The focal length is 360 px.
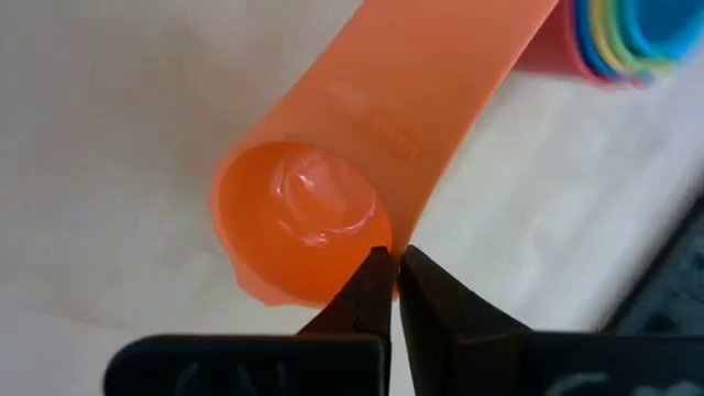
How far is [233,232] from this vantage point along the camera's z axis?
0.386ft

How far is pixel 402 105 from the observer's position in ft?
0.299

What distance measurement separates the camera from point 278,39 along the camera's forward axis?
12.9 centimetres

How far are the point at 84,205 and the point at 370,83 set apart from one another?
10.3cm

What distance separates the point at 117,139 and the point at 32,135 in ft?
0.070

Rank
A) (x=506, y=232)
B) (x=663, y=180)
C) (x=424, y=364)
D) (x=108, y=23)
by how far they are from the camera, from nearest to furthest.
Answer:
(x=424, y=364)
(x=108, y=23)
(x=506, y=232)
(x=663, y=180)

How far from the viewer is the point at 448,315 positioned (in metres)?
0.064

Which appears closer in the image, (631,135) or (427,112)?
(427,112)

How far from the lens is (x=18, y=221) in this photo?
0.111m

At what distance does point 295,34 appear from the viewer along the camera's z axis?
0.131m

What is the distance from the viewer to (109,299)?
0.132 meters

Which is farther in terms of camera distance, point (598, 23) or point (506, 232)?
point (506, 232)

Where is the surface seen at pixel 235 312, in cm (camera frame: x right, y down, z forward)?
(-5.3, 5.0, 15.9)

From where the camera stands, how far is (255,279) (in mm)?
120

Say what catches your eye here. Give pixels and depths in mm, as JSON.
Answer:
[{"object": "orange measuring cup", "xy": [297, 220], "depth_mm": 131}]

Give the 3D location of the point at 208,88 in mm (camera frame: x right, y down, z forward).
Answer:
(-51, -39, 124)

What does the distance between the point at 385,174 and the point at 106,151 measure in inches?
3.66

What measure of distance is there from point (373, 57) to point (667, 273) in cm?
41.6
